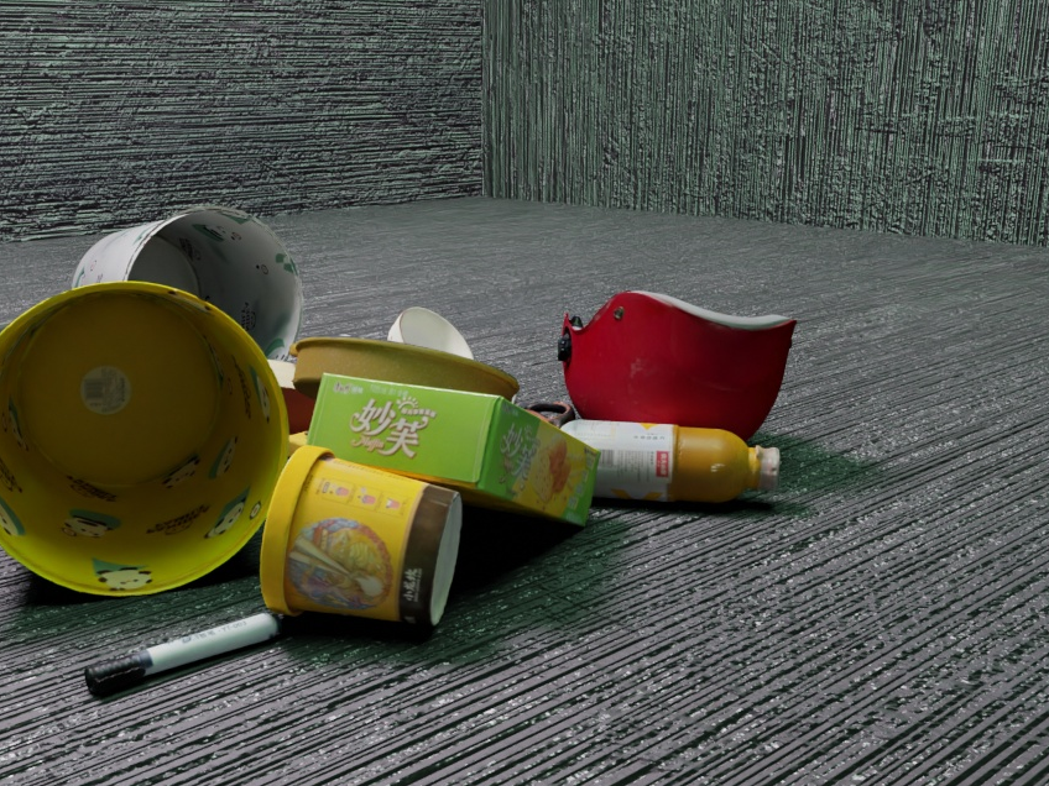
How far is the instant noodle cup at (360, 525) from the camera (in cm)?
78.0
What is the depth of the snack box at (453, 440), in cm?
89.6
